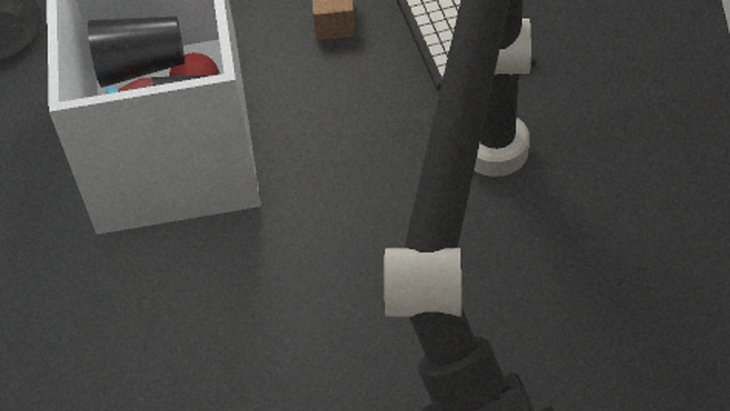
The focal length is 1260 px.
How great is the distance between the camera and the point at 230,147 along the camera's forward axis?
1401 millimetres

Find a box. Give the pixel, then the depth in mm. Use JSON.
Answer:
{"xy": [333, 8], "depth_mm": 1623}

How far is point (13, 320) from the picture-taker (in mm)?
1413

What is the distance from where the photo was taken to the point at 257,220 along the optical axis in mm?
1480

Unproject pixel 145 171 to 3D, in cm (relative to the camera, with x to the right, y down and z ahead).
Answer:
(-24.8, -3.9, 140.9)

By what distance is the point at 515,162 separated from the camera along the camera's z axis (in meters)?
1.48

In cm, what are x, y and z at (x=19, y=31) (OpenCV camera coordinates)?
(-47.4, -23.9, 169.9)

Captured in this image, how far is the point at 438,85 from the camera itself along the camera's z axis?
1.58 meters

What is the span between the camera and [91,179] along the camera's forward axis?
140.3 centimetres

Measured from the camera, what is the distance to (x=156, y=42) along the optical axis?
4.910 ft

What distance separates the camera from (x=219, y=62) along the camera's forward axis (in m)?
1.64

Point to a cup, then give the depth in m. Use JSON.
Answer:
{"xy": [134, 46], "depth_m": 1.492}
